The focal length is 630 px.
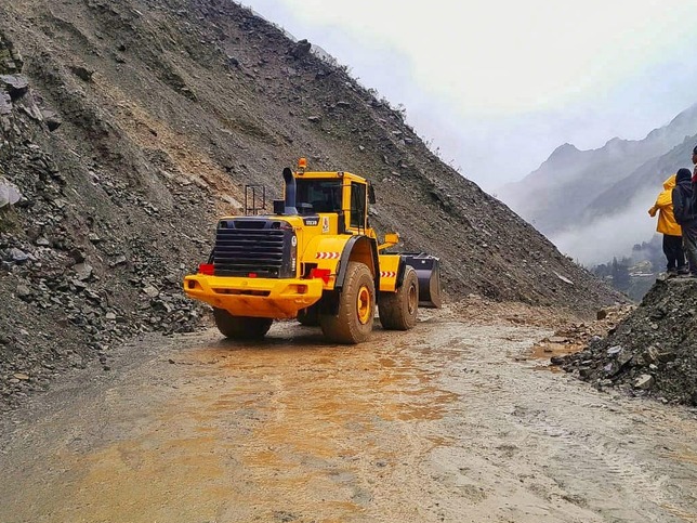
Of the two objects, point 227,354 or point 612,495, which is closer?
point 612,495

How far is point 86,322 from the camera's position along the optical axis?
7594mm

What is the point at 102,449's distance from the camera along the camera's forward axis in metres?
4.11

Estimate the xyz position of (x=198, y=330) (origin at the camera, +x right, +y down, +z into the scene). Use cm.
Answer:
(-226, 105, 962)

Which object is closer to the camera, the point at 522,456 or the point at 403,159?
the point at 522,456

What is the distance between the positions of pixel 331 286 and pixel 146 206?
5.07m

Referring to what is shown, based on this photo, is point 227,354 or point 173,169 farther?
point 173,169

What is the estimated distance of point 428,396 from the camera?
5591mm

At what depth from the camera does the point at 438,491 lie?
3356 millimetres

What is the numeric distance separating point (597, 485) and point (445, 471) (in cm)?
85

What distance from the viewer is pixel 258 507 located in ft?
10.4

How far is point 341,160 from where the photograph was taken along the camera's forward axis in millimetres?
19887

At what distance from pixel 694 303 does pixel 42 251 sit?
7501mm

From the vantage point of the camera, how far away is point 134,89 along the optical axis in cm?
1578

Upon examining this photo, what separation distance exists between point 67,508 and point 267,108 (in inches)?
707

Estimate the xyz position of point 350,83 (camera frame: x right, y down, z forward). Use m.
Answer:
(0.07, -6.50, 23.19)

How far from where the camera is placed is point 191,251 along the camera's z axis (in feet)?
37.2

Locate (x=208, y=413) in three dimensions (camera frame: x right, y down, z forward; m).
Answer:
(-1.10, 1.19, 4.99)

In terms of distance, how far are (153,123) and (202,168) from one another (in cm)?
166

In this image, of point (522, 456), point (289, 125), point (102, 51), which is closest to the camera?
point (522, 456)

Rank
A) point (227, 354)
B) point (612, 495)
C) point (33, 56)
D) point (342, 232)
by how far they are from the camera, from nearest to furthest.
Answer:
point (612, 495) → point (227, 354) → point (342, 232) → point (33, 56)

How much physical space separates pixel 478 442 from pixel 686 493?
131 centimetres

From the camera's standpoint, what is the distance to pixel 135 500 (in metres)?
3.28
